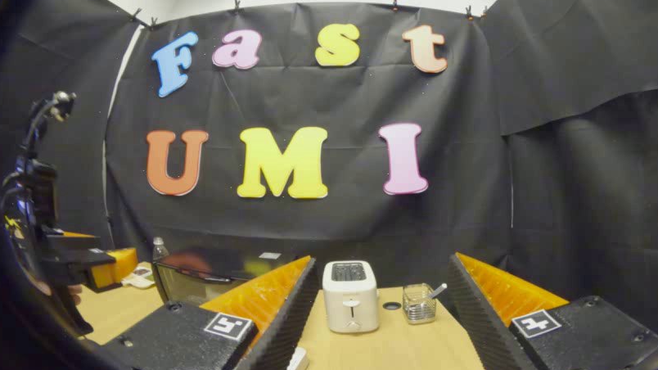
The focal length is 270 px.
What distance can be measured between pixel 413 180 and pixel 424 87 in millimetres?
449

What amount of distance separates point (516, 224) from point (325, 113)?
0.941 meters

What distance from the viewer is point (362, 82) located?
1000 mm

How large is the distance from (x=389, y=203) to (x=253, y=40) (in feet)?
3.330

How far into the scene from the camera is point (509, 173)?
0.911 metres

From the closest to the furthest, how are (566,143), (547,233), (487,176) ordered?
(566,143) < (547,233) < (487,176)

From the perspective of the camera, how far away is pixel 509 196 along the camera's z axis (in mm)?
908

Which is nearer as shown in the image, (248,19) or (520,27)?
(520,27)

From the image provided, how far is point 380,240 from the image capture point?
96.4cm

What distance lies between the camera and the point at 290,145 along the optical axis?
1.002m

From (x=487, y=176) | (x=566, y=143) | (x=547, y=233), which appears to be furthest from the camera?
(x=487, y=176)

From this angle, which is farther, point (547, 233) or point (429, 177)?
point (429, 177)

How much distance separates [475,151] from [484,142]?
6.2 centimetres

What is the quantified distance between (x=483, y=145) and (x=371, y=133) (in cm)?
47.4

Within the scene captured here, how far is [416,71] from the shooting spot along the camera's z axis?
0.970m

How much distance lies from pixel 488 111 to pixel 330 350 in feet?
3.710

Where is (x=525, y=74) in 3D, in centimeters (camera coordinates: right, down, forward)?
(74.3, -47.0, 70.7)

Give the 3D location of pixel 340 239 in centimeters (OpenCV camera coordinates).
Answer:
(3.7, 23.4, 97.2)

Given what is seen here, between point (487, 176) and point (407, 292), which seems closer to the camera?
point (407, 292)

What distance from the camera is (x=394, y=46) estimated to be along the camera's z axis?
0.984m

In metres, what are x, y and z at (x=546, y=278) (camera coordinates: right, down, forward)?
(0.747, 0.423, 0.647)

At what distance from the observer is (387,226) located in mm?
965

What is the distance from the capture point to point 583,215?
511mm
